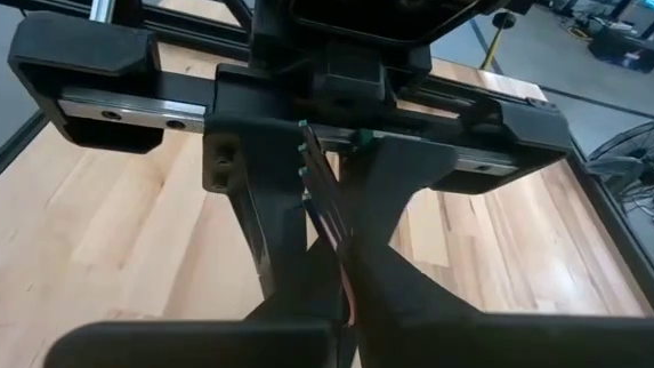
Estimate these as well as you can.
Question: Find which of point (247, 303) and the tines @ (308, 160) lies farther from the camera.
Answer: Point (247, 303) lies farther out.

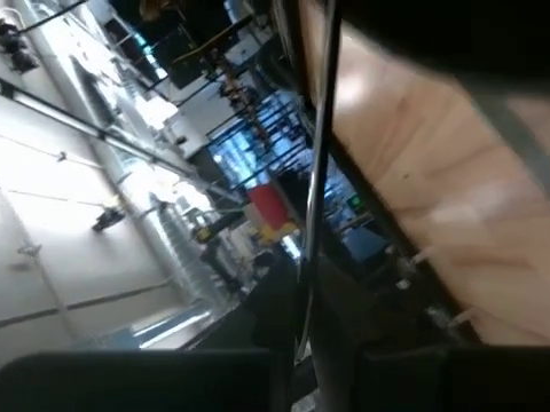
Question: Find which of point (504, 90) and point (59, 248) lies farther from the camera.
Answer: Point (59, 248) lies farther out.

